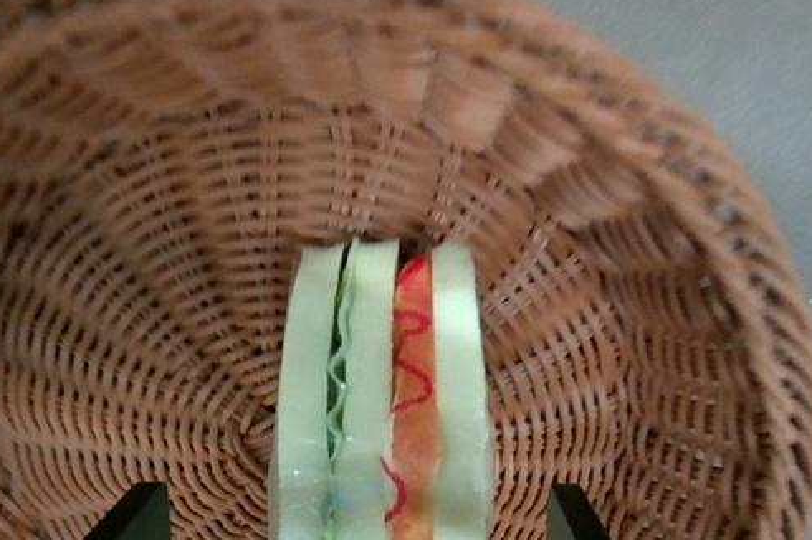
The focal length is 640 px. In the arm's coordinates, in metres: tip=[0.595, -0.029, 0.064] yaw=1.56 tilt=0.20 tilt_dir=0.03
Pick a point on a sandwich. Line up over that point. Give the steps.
Sandwich: at (381, 413)
Going straight down, the gripper lands at: (363, 493)
Offset right in the picture ≈ 0.005 m
Offset up in the picture ≈ 0.026 m
Picture right, in the arm's axes = (cos(yaw), sin(yaw)) = (cos(1.56), sin(1.56)) = (0.011, 1.000)
Picture up, in the arm's axes = (-sin(yaw), cos(yaw)) = (-1.000, 0.011)
Move = offset right × picture right + offset up × picture up = 0.005 × (0.011, 1.000) + 0.026 × (-1.000, 0.011) = (-0.026, 0.005) m
Goal = tip + move = (0.595, -0.029) + (-0.026, 0.005) = (0.569, -0.024) m
Length of the move = √((-0.026)² + 0.005²) = 0.026 m
Lined up before the move (within 0.02 m)? 0.026 ≥ 0.02, so no
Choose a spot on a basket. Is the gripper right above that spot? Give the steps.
Basket: at (109, 298)
Going straight down, the gripper lands at: (363, 493)
Offset right in the picture ≈ -0.079 m
Offset up in the picture ≈ 0.035 m
Picture right, in the arm's axes = (cos(yaw), sin(yaw)) = (cos(1.56), sin(1.56)) = (0.011, 1.000)
Picture up, in the arm's axes = (-sin(yaw), cos(yaw)) = (-1.000, 0.011)
Move = offset right × picture right + offset up × picture up = -0.079 × (0.011, 1.000) + 0.035 × (-1.000, 0.011) = (-0.036, -0.079) m
Goal = tip + move = (0.595, -0.029) + (-0.036, -0.079) = (0.559, -0.108) m
Length of the move = √((-0.036)² + (-0.079)²) = 0.087 m
Lined up (within 0.02 m)? 0.087 ≥ 0.02, so no
